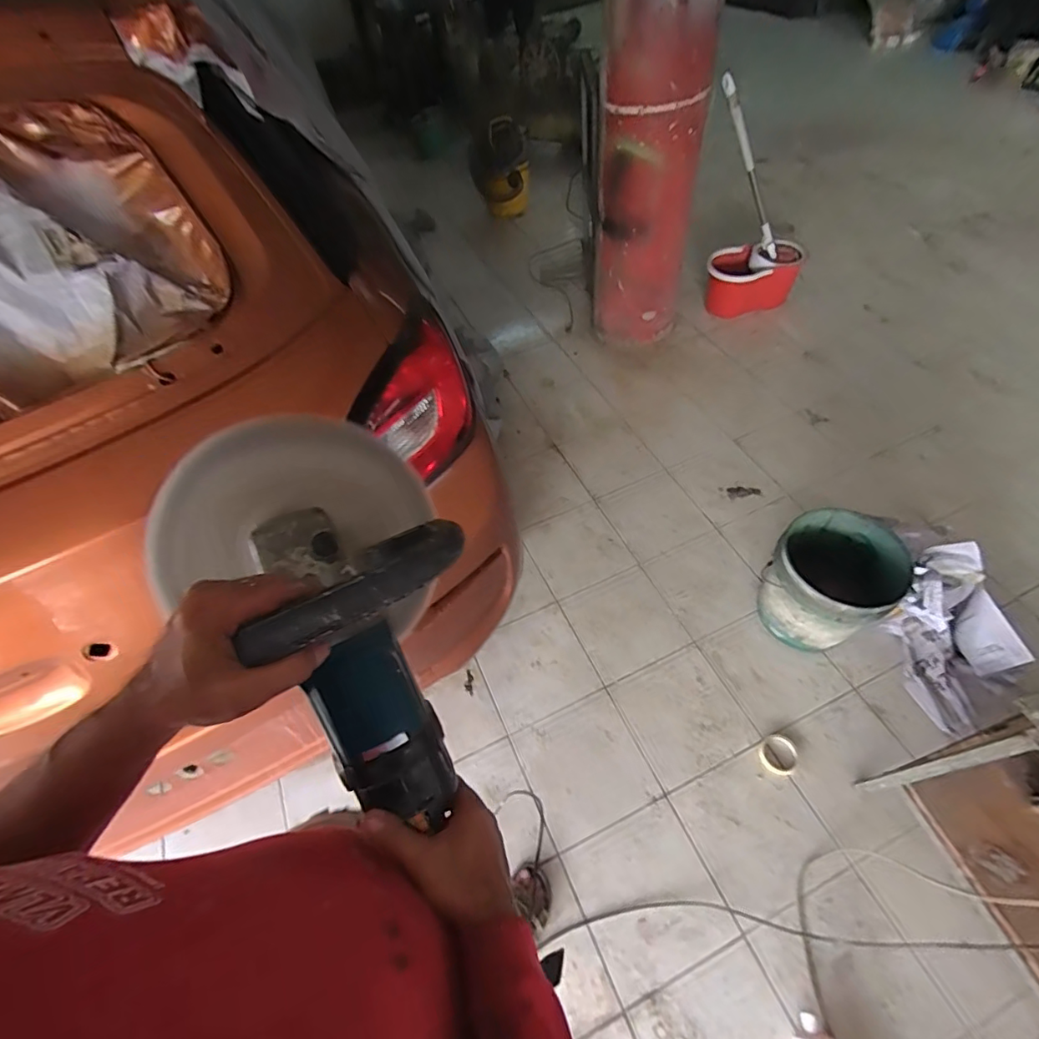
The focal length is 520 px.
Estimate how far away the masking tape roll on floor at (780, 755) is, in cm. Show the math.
Edges: (777, 733), (777, 776)
Actual span ≈ 11.0 cm
Span in the image = 776 - 733 = 43 px
Distance = focal length · actual span / span in the image = 520 · 11.0 / 43 = 133.0 cm
